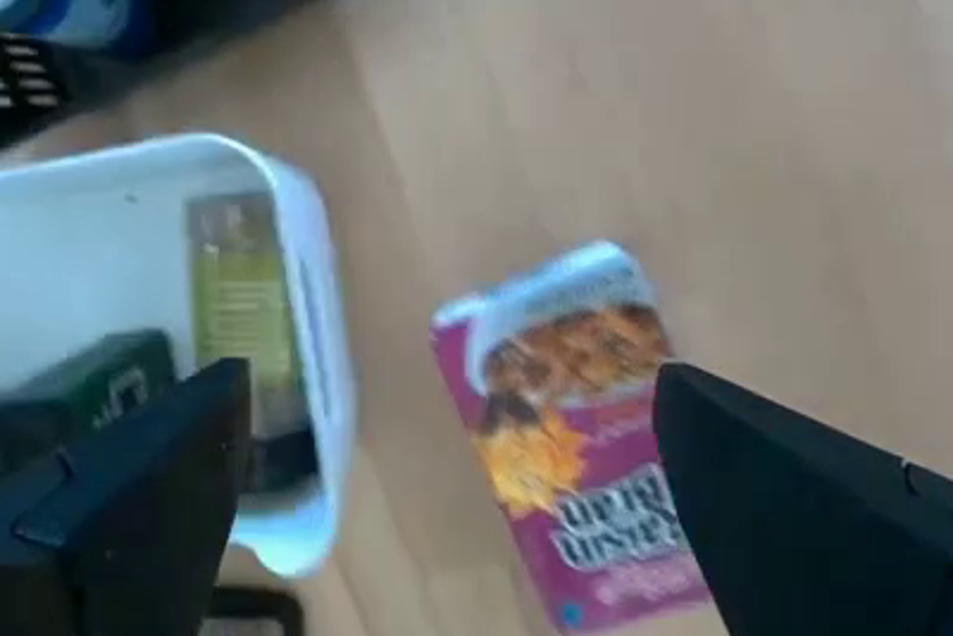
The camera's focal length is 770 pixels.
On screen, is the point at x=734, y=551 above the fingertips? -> no
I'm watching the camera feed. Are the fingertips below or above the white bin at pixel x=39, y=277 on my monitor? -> below
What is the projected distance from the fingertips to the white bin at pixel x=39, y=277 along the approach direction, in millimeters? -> 207 mm
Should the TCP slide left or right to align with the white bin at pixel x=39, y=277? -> left
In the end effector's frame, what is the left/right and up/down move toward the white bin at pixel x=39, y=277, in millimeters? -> 155 mm left, 63 mm down
